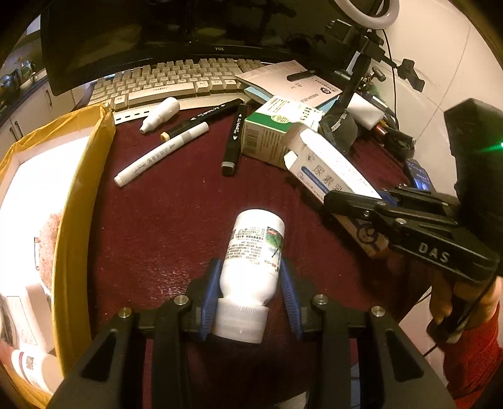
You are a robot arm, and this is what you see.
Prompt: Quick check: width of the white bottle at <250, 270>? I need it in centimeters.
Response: 3.2cm.

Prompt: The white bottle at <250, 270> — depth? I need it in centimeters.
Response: 9.9cm.

